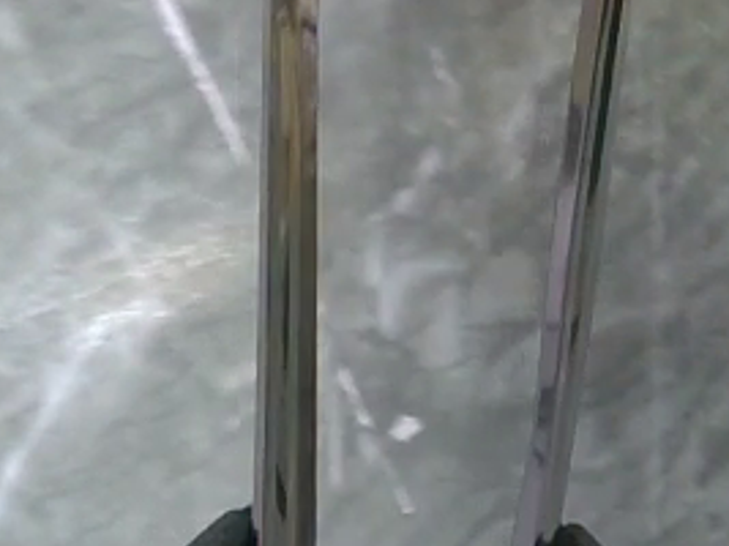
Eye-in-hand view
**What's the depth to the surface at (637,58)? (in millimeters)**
Roughly 267 millimeters from the viewpoint.

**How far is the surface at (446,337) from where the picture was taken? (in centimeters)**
Somewhere near 26.8 centimeters.

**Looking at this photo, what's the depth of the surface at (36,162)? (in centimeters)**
Depth: 27.1 centimeters.

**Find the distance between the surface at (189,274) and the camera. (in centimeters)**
It's roughly 27.0 centimeters from the lens.

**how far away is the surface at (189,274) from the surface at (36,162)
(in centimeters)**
Straight line: 4.5 centimeters.

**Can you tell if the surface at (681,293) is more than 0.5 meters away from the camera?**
No

